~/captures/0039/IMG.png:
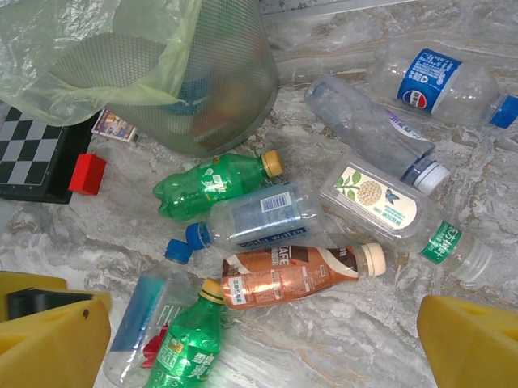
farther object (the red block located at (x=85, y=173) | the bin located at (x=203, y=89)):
red block
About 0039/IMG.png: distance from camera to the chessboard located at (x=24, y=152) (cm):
52.5
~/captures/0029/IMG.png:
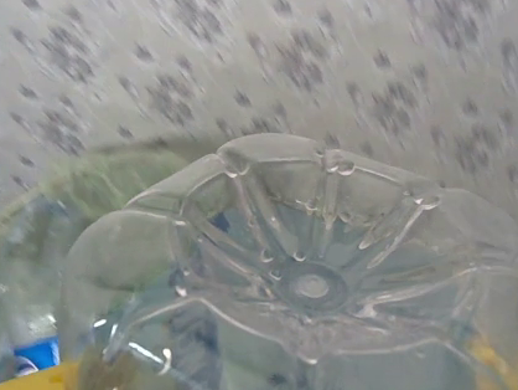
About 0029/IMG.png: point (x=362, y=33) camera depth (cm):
35.1
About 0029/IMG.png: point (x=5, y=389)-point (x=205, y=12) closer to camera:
point (x=5, y=389)
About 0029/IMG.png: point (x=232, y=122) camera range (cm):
42.0
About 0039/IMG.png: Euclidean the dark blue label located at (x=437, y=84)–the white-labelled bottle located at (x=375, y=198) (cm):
14.2
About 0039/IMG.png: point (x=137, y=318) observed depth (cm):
34.9
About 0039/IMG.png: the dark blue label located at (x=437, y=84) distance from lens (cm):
32.4
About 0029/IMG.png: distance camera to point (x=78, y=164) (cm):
40.3
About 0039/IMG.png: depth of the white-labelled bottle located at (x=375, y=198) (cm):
29.9
